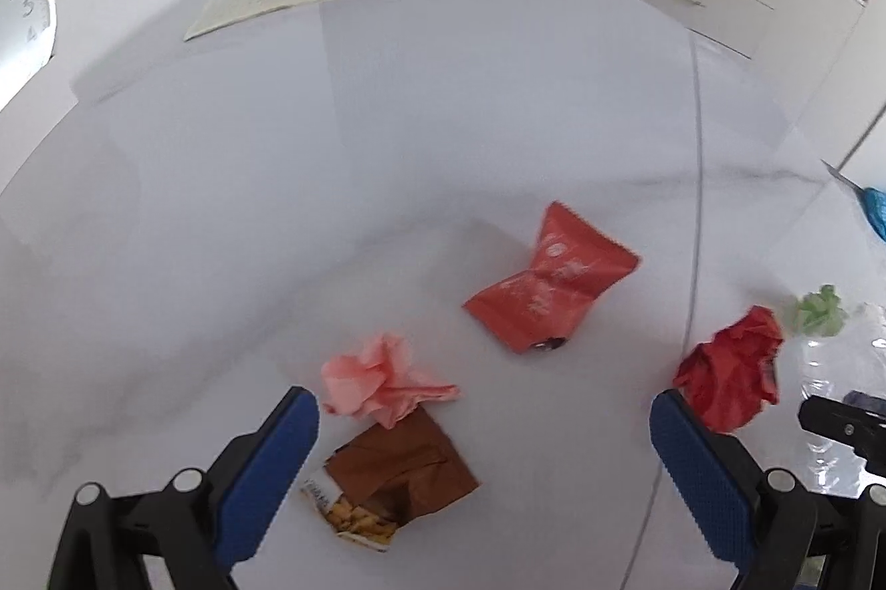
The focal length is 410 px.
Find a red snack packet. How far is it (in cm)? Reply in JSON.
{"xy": [550, 280], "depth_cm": 18.8}
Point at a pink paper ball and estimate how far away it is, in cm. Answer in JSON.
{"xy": [376, 376], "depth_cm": 16.0}
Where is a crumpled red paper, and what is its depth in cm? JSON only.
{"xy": [731, 376], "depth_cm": 15.8}
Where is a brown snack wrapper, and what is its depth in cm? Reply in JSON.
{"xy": [396, 470], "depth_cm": 14.9}
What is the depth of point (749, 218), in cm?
26.1
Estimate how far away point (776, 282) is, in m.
0.233
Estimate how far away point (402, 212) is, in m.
0.231
